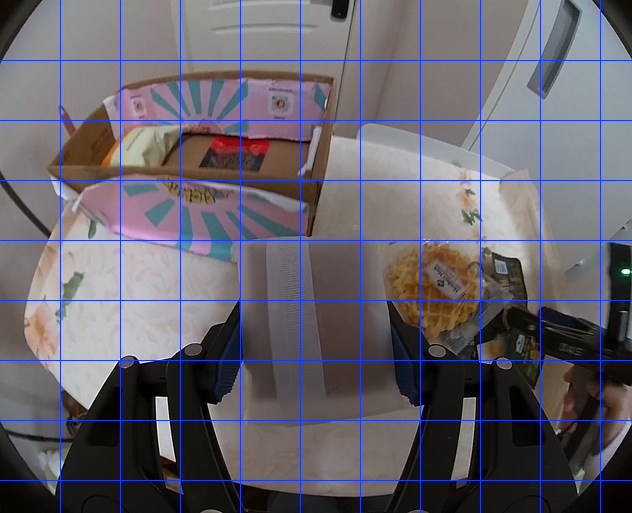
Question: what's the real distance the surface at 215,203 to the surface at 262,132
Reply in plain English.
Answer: As the crow flies, the surface at 215,203 to the surface at 262,132 is 16.4 cm.

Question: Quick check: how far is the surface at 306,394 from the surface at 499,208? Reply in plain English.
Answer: The Euclidean distance from the surface at 306,394 to the surface at 499,208 measures 37.0 cm.

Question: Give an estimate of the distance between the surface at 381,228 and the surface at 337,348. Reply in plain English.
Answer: The surface at 337,348 lies at a distance from the surface at 381,228 of about 17.9 cm.

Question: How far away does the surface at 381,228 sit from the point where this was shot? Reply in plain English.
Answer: From the viewpoint of this photo, the surface at 381,228 is 25.1 cm away.

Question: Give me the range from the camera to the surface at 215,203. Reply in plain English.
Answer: Measured from the camera, the surface at 215,203 is 15.1 cm away.

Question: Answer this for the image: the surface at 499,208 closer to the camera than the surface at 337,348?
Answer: No.

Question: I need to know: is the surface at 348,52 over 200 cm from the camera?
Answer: No.

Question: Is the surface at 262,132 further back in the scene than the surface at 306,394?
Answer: Yes.

